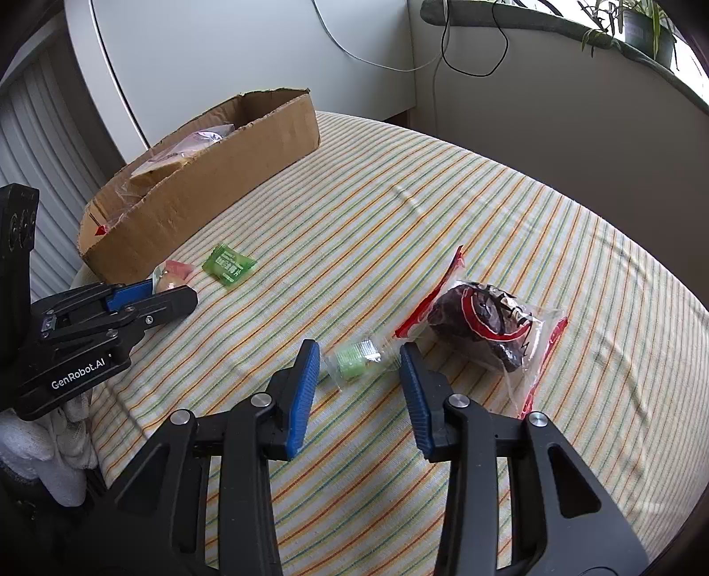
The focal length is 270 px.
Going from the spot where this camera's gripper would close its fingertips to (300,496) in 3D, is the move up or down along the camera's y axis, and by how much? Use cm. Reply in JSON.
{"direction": "down", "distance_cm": 5.9}

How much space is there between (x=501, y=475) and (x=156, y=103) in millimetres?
502

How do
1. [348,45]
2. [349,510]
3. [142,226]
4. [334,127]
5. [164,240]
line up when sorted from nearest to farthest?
[349,510]
[142,226]
[164,240]
[334,127]
[348,45]

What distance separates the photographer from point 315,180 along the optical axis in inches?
8.77

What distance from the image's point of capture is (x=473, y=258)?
0.154 m

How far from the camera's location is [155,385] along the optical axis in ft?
0.420

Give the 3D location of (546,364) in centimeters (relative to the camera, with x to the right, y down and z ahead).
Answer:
(9.7, 4.3, 11.1)

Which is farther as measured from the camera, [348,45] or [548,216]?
[348,45]

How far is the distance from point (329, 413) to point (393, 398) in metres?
0.031

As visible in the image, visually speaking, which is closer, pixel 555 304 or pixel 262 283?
pixel 555 304

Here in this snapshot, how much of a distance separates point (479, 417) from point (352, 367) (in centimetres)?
6.6

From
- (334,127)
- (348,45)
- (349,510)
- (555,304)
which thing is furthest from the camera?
(348,45)

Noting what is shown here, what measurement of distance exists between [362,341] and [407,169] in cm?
15.3

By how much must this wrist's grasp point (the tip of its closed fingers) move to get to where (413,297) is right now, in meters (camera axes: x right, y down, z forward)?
(0.030, -0.028, 0.017)

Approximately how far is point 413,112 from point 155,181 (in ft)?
2.205

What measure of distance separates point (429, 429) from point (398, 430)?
0.047 meters

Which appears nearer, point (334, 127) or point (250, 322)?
point (250, 322)

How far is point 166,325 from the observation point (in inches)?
6.07

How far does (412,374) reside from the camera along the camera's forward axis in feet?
0.303

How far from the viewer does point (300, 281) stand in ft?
0.532

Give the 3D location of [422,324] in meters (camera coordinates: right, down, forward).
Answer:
(0.034, 0.022, 0.135)

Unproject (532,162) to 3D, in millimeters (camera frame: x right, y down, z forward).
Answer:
(391, -262, 471)

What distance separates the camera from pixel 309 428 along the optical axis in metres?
0.111

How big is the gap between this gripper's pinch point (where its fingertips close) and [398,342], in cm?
2.1

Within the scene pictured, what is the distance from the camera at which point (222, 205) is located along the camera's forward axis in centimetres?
21.4

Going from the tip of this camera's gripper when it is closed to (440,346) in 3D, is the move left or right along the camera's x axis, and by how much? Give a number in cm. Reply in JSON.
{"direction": "right", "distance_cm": 4.0}

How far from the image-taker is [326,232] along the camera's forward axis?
0.183 meters
